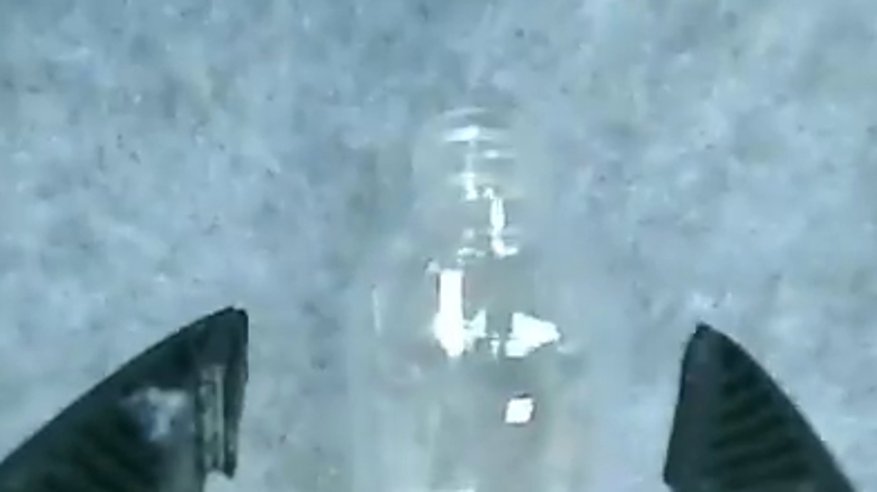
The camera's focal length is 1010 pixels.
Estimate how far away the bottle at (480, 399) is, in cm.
17.9
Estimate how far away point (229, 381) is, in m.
0.11
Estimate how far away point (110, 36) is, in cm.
15.3
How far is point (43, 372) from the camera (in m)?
0.18
